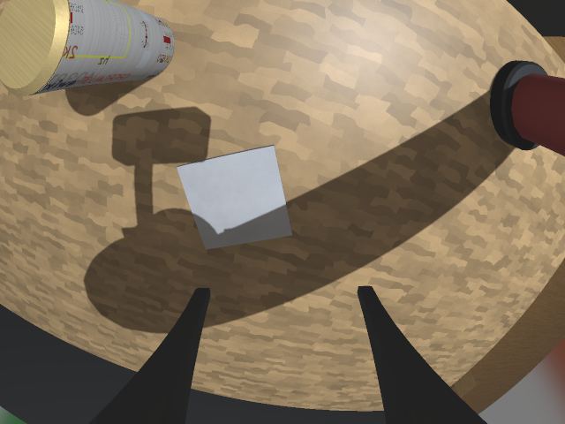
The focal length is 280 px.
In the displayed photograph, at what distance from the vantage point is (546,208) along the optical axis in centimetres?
25.6

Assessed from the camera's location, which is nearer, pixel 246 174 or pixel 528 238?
pixel 246 174

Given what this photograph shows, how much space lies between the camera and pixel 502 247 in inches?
10.98

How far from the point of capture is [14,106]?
19.0cm

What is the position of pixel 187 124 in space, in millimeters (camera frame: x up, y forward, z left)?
(71, 214, 77)

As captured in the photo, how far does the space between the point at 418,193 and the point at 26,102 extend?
0.41m

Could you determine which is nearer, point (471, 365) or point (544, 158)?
point (544, 158)

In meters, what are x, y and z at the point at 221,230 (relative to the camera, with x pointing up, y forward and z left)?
(-0.017, 0.254, 0.056)

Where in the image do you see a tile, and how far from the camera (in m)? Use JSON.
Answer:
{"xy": [237, 197], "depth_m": 0.240}

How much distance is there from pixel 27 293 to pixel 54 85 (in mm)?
423

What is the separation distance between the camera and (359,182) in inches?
9.44

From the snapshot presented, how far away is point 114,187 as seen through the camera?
0.24 meters

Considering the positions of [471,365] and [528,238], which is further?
[471,365]

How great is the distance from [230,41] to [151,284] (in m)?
0.26

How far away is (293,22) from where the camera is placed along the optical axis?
18.0 centimetres

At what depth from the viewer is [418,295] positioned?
0.30 m

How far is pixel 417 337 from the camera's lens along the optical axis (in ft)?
1.13

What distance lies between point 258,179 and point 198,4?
0.15 metres

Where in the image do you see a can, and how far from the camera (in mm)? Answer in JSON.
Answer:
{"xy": [79, 44], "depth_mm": 80}
